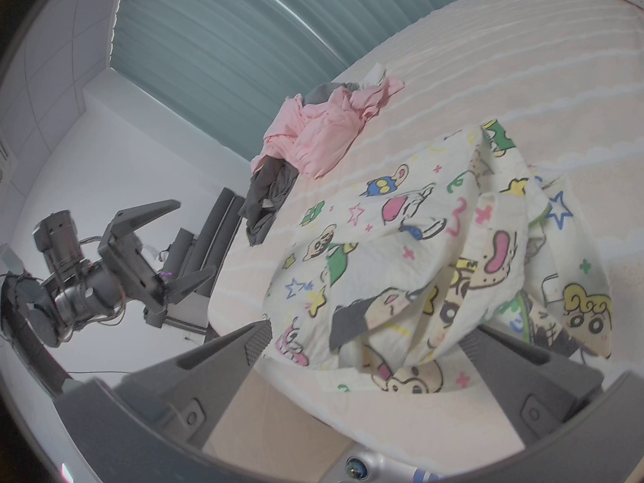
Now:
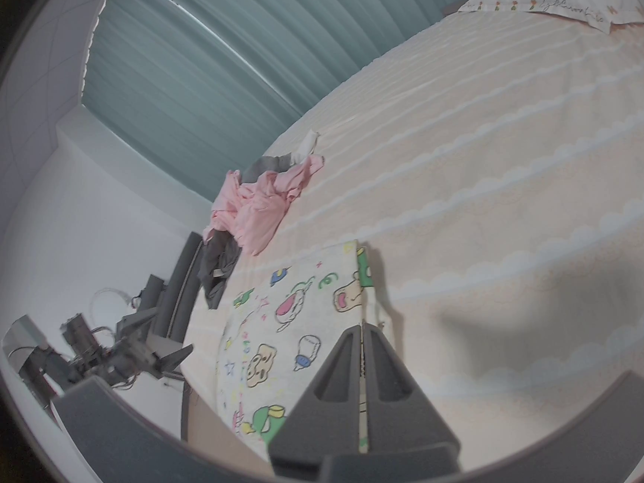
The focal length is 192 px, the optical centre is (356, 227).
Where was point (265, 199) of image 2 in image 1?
[341, 112]
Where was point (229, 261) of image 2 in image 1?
[281, 191]
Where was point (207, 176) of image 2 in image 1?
[245, 135]
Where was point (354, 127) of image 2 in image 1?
[435, 55]
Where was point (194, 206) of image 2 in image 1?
[227, 162]
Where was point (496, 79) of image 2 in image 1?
[580, 29]
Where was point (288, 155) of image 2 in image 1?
[355, 83]
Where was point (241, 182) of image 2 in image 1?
[304, 104]
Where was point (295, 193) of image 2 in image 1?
[373, 111]
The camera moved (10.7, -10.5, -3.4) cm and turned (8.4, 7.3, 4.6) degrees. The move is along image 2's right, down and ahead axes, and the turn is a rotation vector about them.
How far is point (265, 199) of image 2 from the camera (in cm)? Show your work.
Same point in image 1: (341, 112)
Lens distortion: too large to triangulate
Estimated depth ~ 38.9 cm
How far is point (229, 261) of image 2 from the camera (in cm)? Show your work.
Same point in image 1: (281, 191)
Lens distortion: too large to triangulate
Estimated depth ~ 50.0 cm
